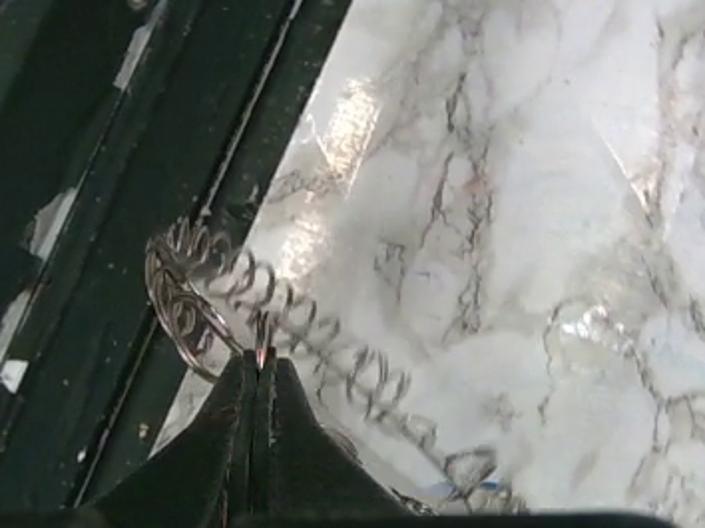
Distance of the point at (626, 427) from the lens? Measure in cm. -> 34.6 centimeters
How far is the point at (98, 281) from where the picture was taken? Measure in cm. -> 38.5 centimeters
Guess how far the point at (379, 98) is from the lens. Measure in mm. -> 386 millimeters
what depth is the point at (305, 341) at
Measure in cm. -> 36.7 centimeters
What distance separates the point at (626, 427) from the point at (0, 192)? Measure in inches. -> 12.8 inches
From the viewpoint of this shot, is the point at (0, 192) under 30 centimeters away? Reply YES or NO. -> NO
